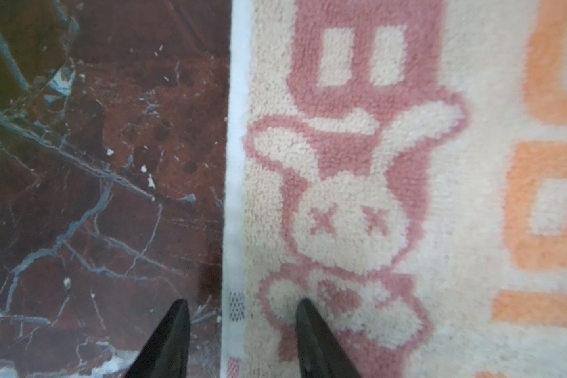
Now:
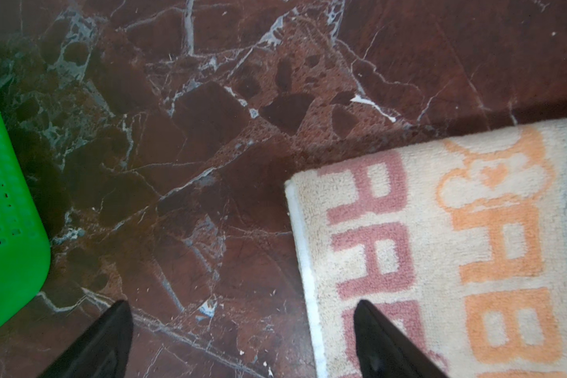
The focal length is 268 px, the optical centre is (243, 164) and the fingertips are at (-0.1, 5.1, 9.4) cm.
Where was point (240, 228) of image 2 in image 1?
out of view
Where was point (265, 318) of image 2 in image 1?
[146, 94]
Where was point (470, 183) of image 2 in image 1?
out of view
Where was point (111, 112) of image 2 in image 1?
out of view
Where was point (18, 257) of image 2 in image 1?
out of view
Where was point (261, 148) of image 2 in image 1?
out of view
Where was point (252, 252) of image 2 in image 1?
out of view
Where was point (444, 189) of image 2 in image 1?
out of view
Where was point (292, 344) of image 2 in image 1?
[185, 136]
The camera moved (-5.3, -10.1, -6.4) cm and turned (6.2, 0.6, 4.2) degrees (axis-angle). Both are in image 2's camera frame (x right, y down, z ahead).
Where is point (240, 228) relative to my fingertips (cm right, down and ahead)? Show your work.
Match in image 1: out of view, so can't triangulate
Depth by eye ≈ 16.9 cm
Right of the camera ≈ -0.2 cm
Down from the camera ≈ 3.8 cm
From the fingertips = (right, down, depth) − fingertips = (-0.2, 3.8, 16.9) − (-0.1, 5.1, 9.4) = (-0.1, -1.3, 7.5) cm
Between the fingers? no
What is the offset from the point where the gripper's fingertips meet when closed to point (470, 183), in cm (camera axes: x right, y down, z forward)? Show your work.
Match in image 1: out of view, so can't triangulate
Depth by eye ≈ 14.0 cm
Right of the camera = (x − centre x) × depth / focal length = (470 − 243) × 14.0 / 268 = 11.9 cm
Down from the camera = (y − centre y) × depth / focal length = (183 − 164) × 14.0 / 268 = 1.0 cm
From the fingertips = (right, down, depth) − fingertips = (11.9, 1.0, 14.0) − (-0.1, 5.1, 9.4) = (12.0, -4.1, 4.6) cm
Between the fingers? no
